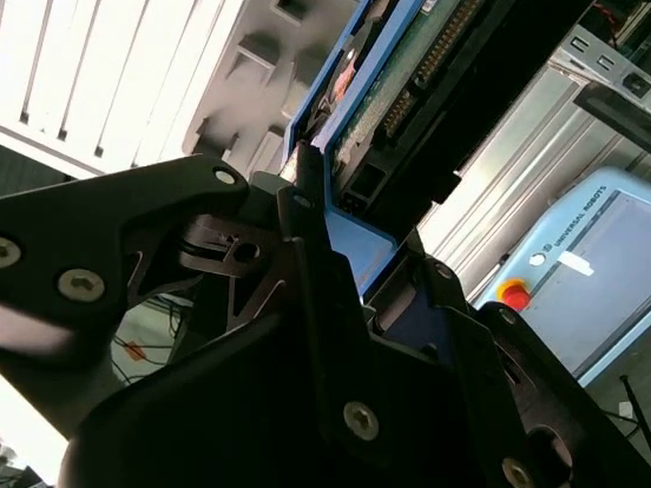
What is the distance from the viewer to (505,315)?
12.4 cm

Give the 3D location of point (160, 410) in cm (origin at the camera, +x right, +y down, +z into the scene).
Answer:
(-2.1, 2.2, 6.1)

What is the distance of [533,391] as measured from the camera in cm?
10.9

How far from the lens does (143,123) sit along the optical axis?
1.575ft

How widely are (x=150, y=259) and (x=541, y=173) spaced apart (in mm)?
510

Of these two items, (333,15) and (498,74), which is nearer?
(498,74)

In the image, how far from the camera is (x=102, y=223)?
7.9cm

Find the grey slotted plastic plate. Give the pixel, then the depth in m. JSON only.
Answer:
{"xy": [293, 19], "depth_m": 0.386}

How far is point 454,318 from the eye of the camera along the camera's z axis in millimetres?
103

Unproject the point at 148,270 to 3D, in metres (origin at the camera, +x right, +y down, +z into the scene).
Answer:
(-0.037, 0.006, 0.098)

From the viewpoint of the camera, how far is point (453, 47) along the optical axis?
0.376 feet

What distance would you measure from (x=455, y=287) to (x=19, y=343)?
9.9cm

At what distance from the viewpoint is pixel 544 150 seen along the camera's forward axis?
501 millimetres

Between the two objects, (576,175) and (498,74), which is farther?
(576,175)

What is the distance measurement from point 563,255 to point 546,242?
3.2 centimetres

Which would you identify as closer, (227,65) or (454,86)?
(454,86)

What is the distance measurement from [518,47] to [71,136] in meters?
0.50

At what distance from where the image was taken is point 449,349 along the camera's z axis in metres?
0.10
